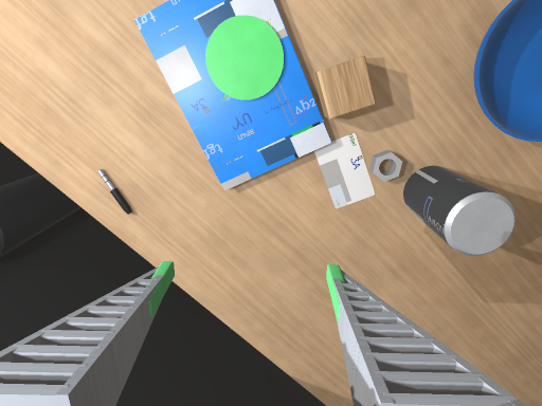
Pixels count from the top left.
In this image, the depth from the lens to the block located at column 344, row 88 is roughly 34.9 cm.
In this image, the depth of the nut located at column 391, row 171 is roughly 41.7 cm.
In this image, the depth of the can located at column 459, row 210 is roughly 31.4 cm.
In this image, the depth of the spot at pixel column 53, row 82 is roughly 40.1 cm.
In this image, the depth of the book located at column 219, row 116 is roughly 39.5 cm.
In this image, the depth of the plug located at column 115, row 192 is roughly 43.5 cm.
